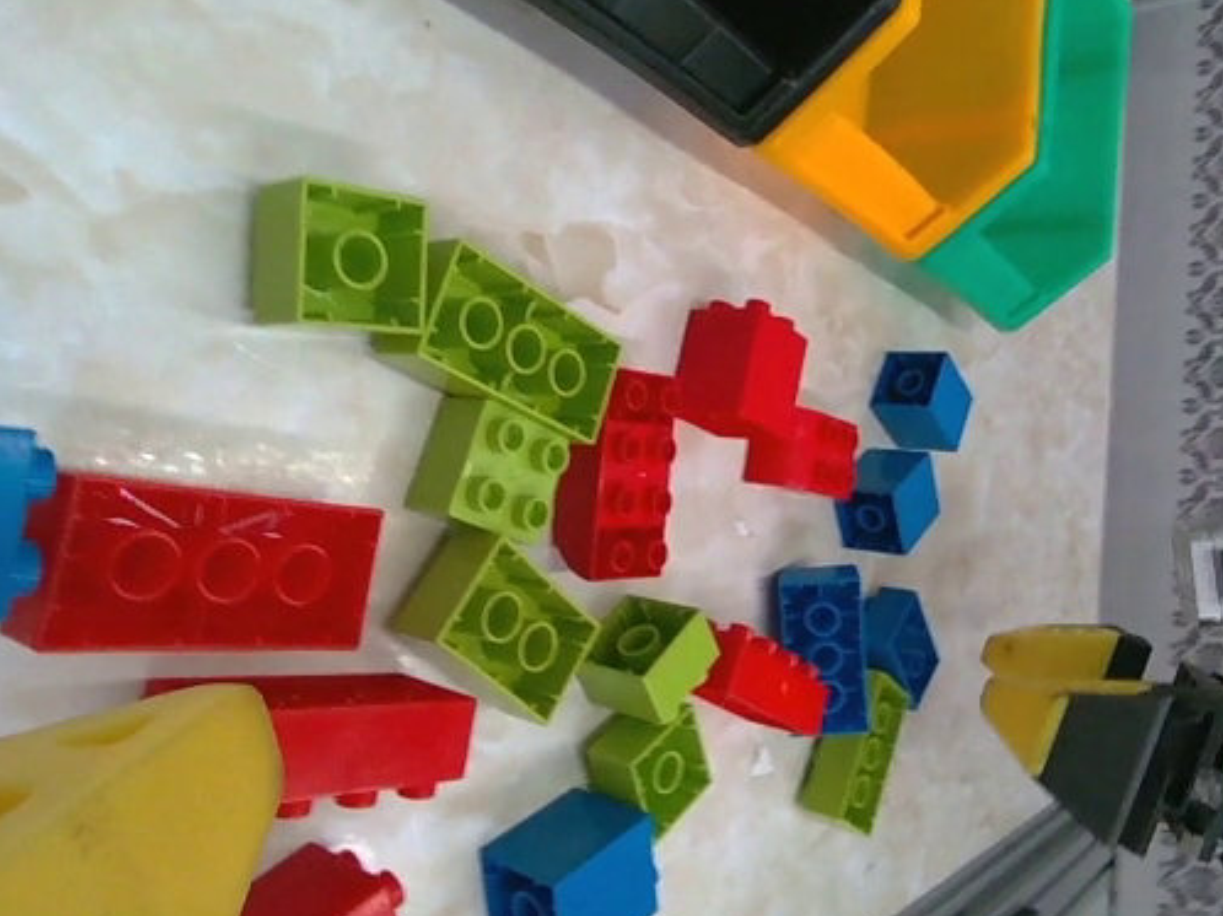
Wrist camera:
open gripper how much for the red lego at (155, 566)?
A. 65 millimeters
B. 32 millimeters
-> B
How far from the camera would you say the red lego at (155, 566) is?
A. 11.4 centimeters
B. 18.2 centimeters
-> B
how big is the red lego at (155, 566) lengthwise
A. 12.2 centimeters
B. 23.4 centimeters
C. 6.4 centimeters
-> C
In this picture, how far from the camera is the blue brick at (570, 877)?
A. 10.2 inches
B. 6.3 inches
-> A
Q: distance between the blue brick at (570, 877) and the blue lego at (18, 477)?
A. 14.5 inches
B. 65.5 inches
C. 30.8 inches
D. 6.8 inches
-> D
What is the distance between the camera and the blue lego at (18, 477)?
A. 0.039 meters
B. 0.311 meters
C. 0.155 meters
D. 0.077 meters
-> C
